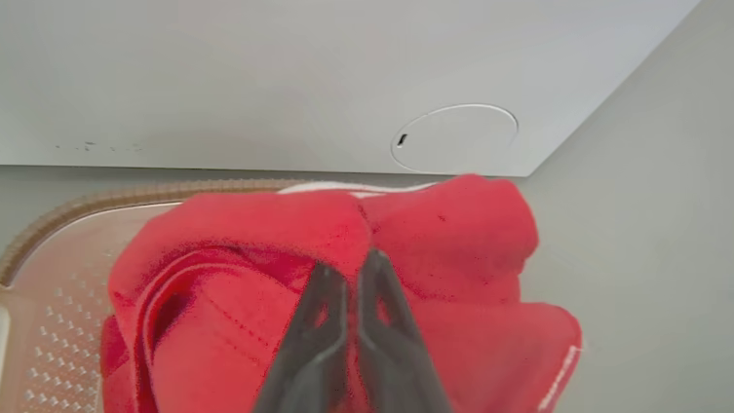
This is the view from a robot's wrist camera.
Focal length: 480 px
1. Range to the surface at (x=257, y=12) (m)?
I'd say 0.302 meters.
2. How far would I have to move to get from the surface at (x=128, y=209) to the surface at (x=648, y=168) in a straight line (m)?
Close to 0.576 meters.
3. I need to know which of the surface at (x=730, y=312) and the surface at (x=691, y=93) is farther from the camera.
The surface at (x=691, y=93) is the farther one.
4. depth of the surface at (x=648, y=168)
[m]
Maybe 0.593 meters.
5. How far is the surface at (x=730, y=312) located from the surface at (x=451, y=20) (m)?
I'd say 0.458 meters.
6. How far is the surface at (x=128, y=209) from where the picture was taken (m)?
Approximately 0.301 meters.
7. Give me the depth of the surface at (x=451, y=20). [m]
Roughly 0.320 meters.
